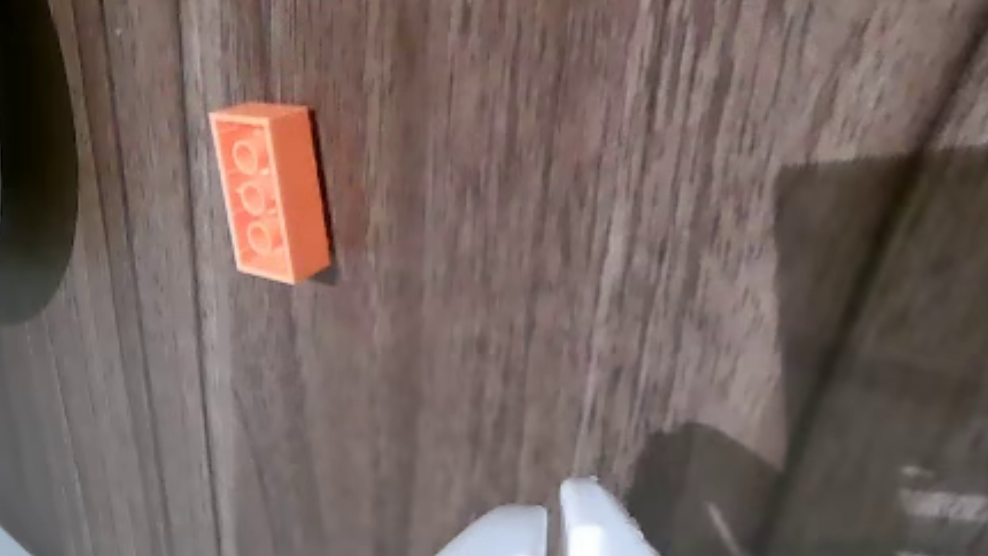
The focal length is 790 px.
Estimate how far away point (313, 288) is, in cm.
18.1
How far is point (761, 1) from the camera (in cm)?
10.6
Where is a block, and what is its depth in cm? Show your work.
Position in the image: (267, 191)
Edges: (260, 104), (284, 282)
Size in the image = √((284 − 260)² + (282 − 104)²) = 180 px
Physical size ≈ 3.7 cm
Depth = focal length × physical size / size in the image = 790 × 3.7 / 180 = 16.2 cm
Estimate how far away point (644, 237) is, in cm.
12.7
